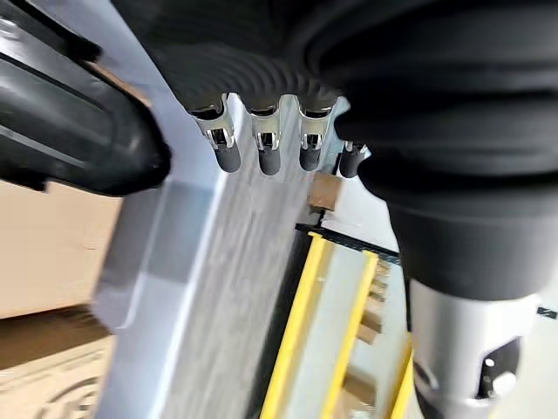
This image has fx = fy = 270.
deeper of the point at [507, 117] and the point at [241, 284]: point at [241, 284]
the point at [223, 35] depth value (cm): 7.3
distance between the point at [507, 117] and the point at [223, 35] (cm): 6.9
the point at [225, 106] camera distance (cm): 12.9
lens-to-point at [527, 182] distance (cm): 5.6
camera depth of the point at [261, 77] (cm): 9.0
